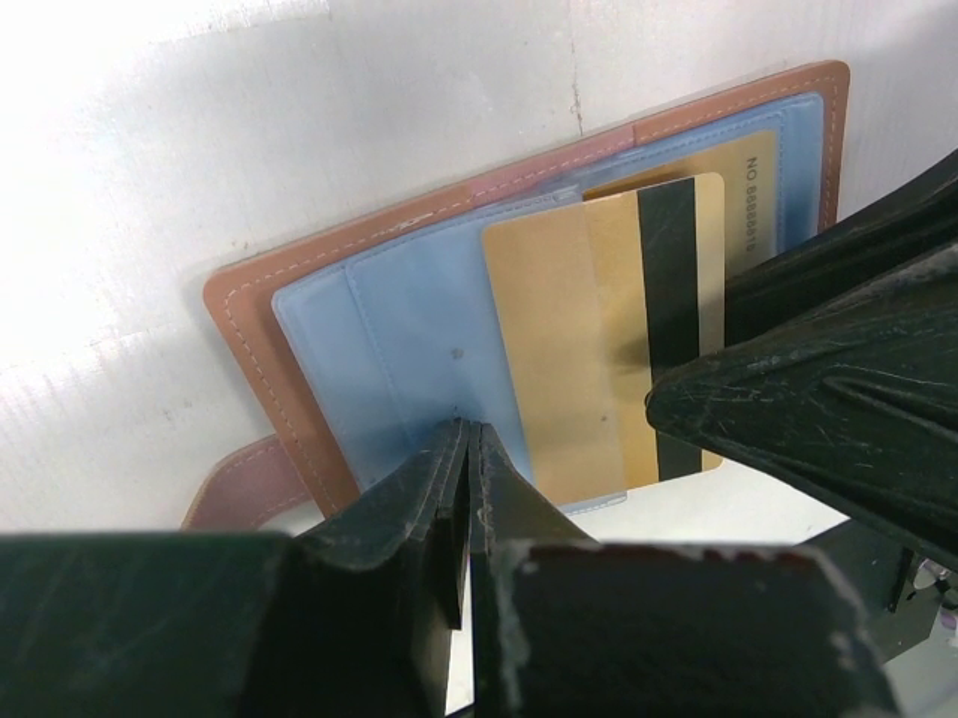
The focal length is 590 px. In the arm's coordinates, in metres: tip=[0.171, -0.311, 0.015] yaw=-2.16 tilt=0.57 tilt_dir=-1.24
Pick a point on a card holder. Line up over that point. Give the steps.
Card holder: at (391, 329)
Spot straight below the gripper: (462, 420)
Offset right in the image ~ -0.019 m
Offset up in the image ~ 0.030 m
Image right, in the arm's axes = (cos(yaw), sin(yaw)) = (cos(-2.16), sin(-2.16)) = (-0.556, -0.831)
Image up, in the arm's axes = (-sin(yaw), cos(yaw)) = (0.831, -0.556)
Move = offset right * image right + offset up * image up = -0.019 * (-0.556, -0.831) + 0.030 * (0.831, -0.556) = (0.035, -0.001) m
Goal = tip + move = (0.171, -0.311) + (0.035, -0.001) = (0.206, -0.312) m
Distance to move = sqrt(0.035**2 + (-0.001)**2) = 0.035 m
Lined up before the move (within 0.02 m)? 0.035 >= 0.02, so no
